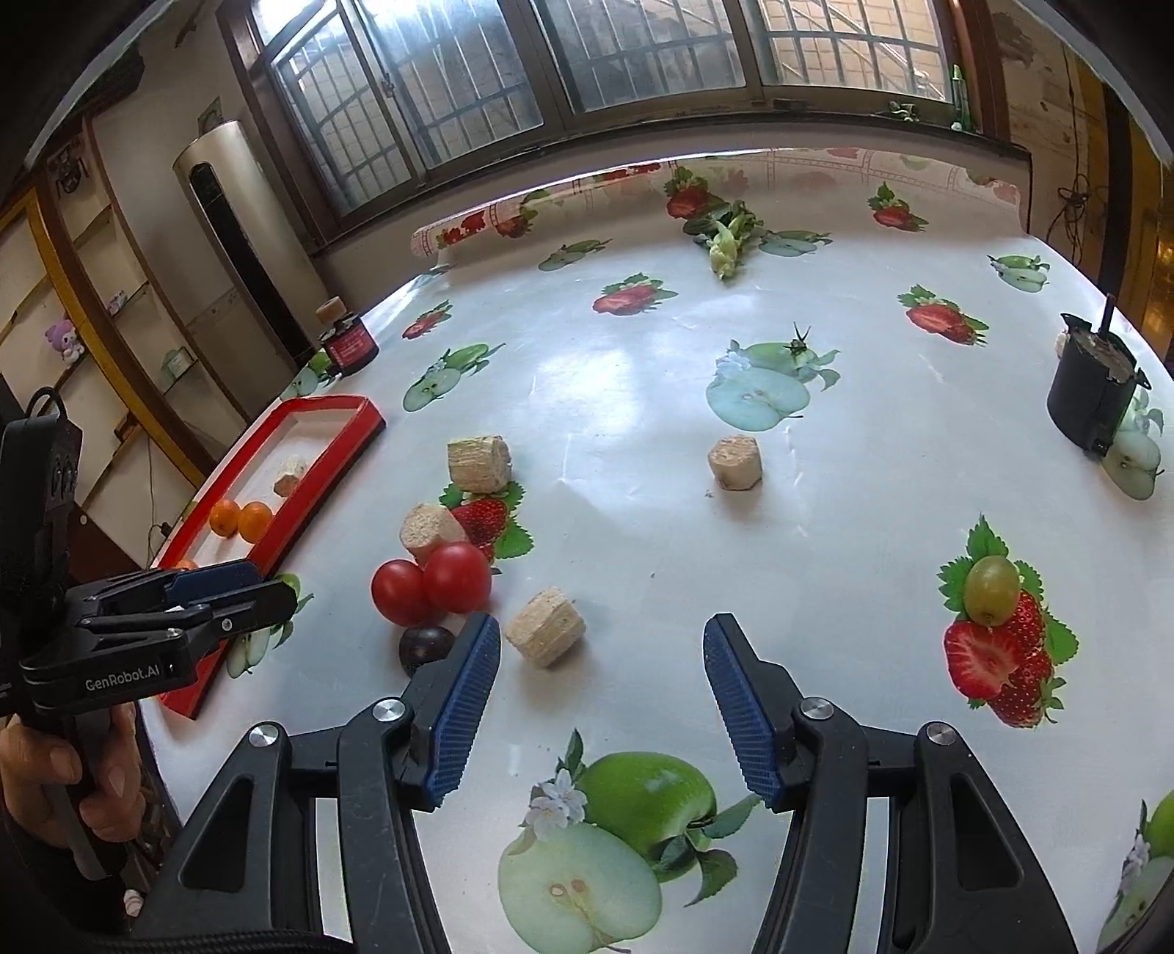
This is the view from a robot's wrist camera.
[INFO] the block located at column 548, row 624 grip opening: 27mm
